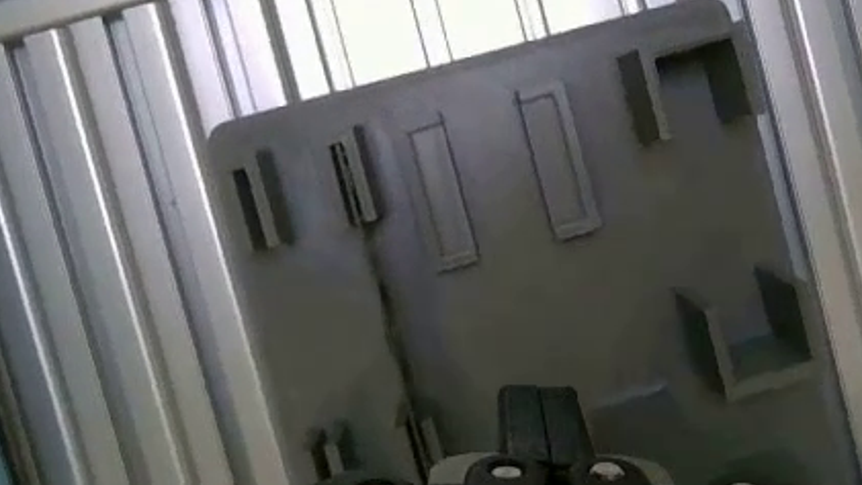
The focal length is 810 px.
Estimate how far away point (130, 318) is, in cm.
31.8
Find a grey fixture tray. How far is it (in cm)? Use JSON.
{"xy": [545, 211], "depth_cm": 31.0}
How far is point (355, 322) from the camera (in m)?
0.311
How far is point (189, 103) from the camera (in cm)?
31.7
